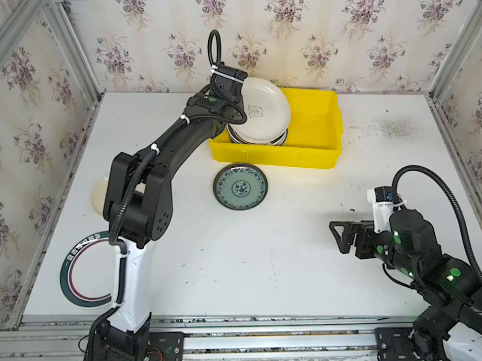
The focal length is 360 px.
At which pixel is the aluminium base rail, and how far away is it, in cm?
(231, 358), 73.8 cm
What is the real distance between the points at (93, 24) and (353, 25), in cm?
80.5
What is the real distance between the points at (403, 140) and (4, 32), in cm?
110.2
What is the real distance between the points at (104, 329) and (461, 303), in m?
0.597
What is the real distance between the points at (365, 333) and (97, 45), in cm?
109.5
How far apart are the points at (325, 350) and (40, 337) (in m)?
0.607
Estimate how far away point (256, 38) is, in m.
1.145
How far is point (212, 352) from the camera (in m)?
0.750
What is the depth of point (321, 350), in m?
0.759
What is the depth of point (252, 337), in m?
0.772
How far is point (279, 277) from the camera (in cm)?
84.4
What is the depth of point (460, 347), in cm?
61.2
